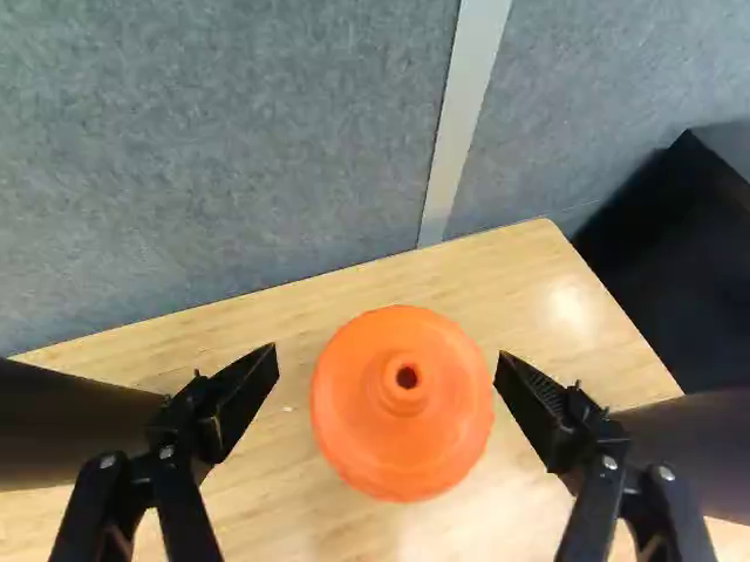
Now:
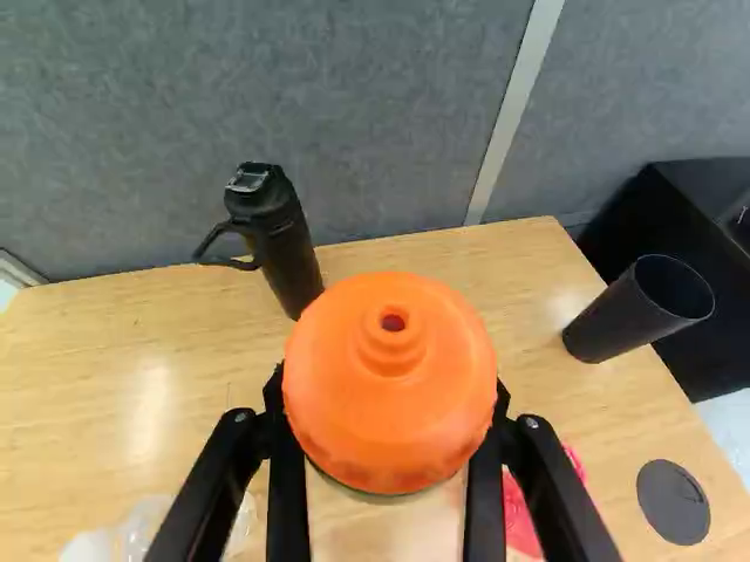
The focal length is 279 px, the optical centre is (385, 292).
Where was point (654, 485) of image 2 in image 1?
out of view
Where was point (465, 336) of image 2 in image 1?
moved
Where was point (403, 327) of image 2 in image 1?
moved
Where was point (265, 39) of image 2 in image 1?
out of view
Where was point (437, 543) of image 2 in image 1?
out of view
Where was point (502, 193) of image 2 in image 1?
[470, 193]
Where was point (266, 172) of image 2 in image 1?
out of view
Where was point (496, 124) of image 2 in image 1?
[447, 76]
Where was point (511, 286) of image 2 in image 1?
[495, 352]
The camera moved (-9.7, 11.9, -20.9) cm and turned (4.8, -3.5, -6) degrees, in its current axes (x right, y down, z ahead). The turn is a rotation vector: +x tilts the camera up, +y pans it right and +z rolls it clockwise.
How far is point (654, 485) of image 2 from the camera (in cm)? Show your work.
Same point in image 1: out of view, so can't triangulate
Depth ≈ 34.1 cm
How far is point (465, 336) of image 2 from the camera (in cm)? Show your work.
Same point in image 1: it moved, so can't triangulate
Depth ≈ 9.0 cm
